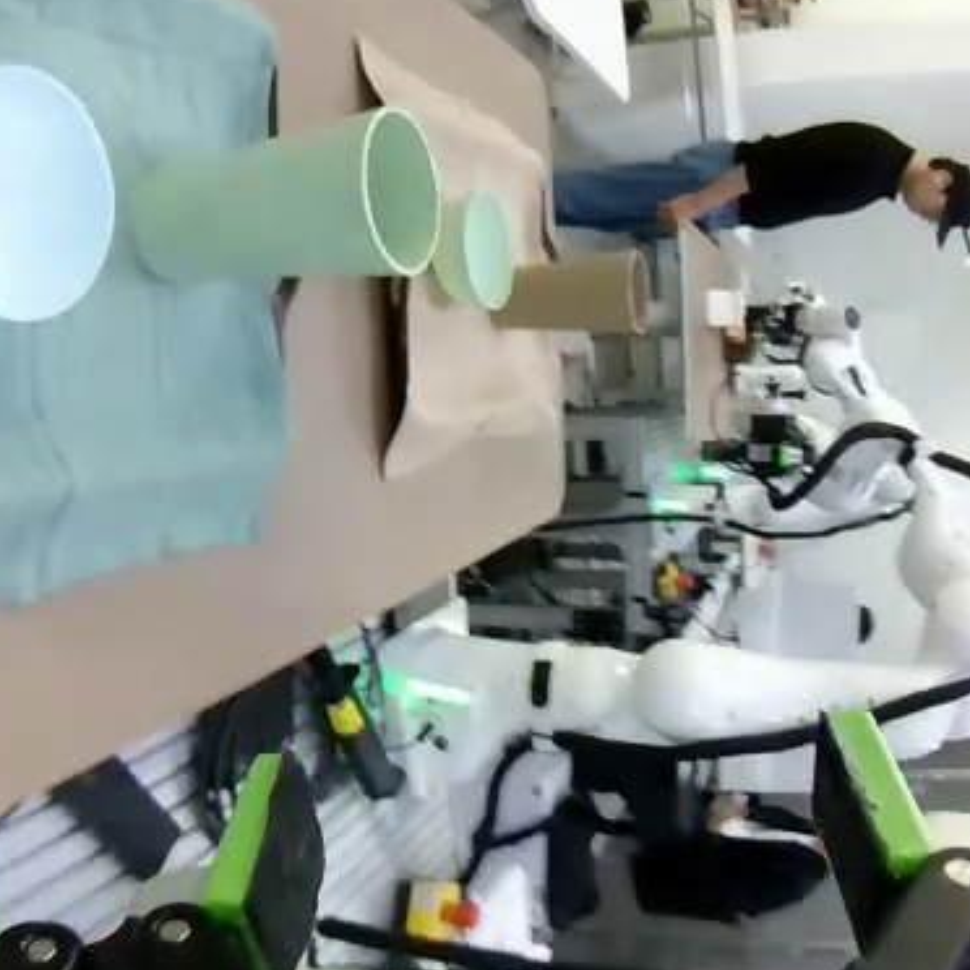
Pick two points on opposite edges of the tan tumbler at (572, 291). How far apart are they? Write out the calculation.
Real size ≈ 7.3 cm
Opposite edges: (572, 262), (572, 329)
Size in pixels = 329 − 262 = 67 px
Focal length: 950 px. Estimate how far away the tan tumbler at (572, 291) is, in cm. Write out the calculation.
Distance = focal length × real size / size in pixels = 950 × 7.3 / 67 = 103.5 cm
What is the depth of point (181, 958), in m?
0.084
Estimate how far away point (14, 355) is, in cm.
45.3
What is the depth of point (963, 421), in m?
4.487
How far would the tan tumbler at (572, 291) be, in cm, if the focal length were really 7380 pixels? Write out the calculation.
Distance = focal length × real size / size in pixels = 7380 × 7.3 / 67 = 804.1 cm
